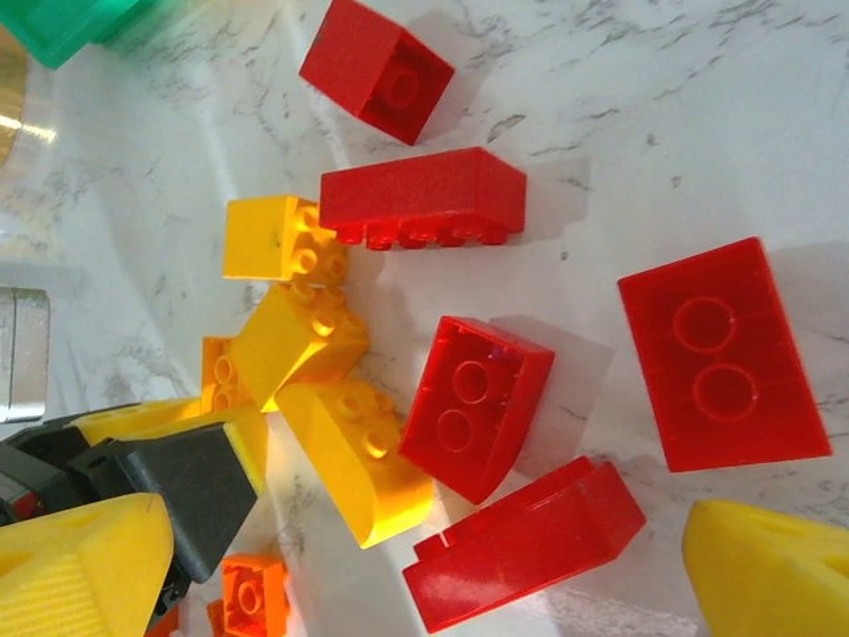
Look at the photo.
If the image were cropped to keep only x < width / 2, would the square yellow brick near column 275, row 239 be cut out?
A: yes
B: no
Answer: B
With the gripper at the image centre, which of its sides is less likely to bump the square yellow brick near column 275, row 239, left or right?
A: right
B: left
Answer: A
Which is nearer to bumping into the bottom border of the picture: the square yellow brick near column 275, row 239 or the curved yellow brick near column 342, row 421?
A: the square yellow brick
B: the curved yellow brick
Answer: B
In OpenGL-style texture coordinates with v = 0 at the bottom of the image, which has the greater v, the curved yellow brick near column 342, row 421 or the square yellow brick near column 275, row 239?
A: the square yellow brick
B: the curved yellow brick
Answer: A
